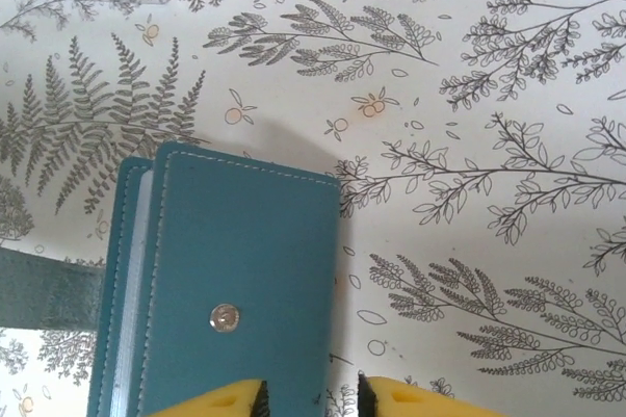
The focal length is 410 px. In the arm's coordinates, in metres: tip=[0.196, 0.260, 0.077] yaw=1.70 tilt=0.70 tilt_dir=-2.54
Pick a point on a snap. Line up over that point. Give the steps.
Snap: at (224, 318)
Going straight down, the gripper lands at: (372, 363)
Offset right in the image: about -0.037 m
Offset up in the image: about 0.018 m
Image right, in the arm's axes = (cos(yaw), sin(yaw)) = (cos(1.70), sin(1.70)) = (-0.129, 0.992)
Image up, in the arm's axes = (-sin(yaw), cos(yaw)) = (-0.992, -0.129)
Move = offset right * image right + offset up * image up = -0.037 * (-0.129, 0.992) + 0.018 * (-0.992, -0.129) = (-0.013, -0.039) m
New position = tip + move = (0.196, 0.260) + (-0.013, -0.039) = (0.183, 0.221) m
Length of the move = sqrt((-0.013)^2 + (-0.039)^2) = 0.041 m
Already lined up (within 0.02 m)? 0.041 >= 0.02, so no
